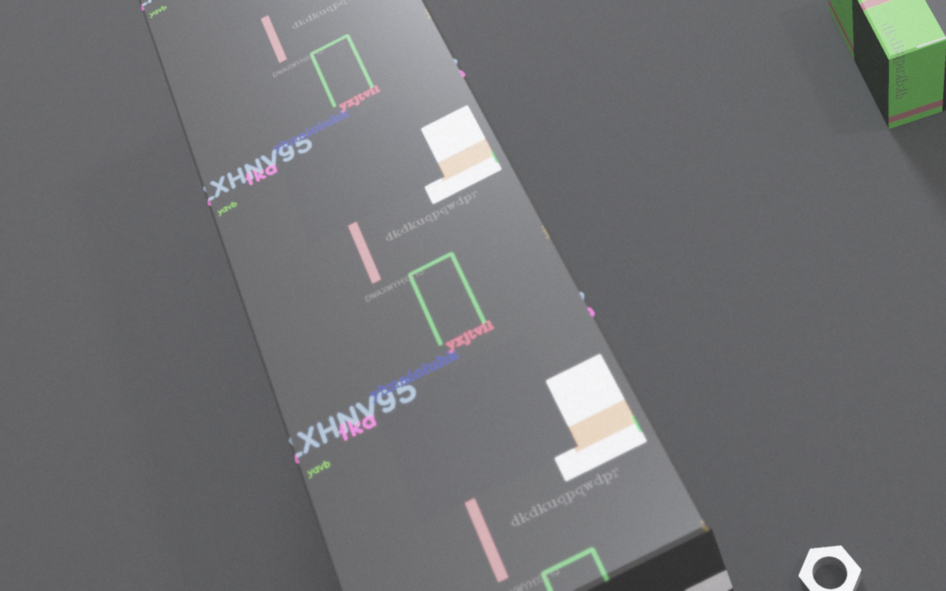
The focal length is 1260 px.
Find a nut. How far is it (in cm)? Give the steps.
Pixel: (825, 558)
Endpoints: (802, 568), (859, 568)
Span in pixels = 859 - 802 = 57 px
True span ≈ 1.7 cm
Depth = focal length * true span / span in pixels = 1260 * 1.7 / 57 = 37.6 cm
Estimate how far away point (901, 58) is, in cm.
43.5
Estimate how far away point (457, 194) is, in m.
0.264
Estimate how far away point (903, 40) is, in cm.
43.5
